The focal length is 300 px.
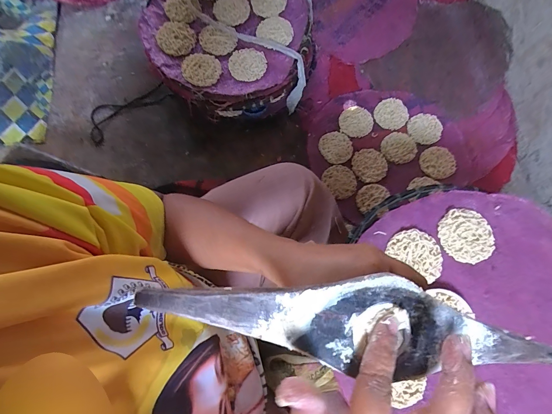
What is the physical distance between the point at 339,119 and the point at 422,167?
21.6cm

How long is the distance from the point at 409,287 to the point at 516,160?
65.9cm

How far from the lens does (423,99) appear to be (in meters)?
0.700

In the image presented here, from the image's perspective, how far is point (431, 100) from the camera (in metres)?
0.700

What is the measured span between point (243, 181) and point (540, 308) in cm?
45.8

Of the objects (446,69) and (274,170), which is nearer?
(274,170)

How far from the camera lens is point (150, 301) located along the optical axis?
0.180 metres

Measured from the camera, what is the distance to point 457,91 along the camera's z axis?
694 millimetres

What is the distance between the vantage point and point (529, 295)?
0.406 meters

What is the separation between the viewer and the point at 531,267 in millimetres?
418

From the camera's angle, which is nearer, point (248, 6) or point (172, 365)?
point (172, 365)

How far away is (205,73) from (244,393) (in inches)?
22.05

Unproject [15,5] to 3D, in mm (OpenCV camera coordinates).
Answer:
(-671, -521, 769)

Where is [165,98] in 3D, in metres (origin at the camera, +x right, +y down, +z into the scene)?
(-0.273, -0.268, 0.734)

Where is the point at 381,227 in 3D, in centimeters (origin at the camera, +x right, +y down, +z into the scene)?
(15.2, 2.9, 42.8)

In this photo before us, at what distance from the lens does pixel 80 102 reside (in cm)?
72.6

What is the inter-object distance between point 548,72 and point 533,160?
0.170 metres

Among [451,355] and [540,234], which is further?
[540,234]

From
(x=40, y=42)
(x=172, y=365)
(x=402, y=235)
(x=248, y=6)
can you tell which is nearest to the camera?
(x=172, y=365)

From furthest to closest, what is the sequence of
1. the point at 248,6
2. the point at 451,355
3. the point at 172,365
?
1. the point at 248,6
2. the point at 172,365
3. the point at 451,355

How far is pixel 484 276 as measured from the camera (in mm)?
416

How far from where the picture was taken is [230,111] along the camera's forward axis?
0.658 meters

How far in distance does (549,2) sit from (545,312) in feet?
1.822
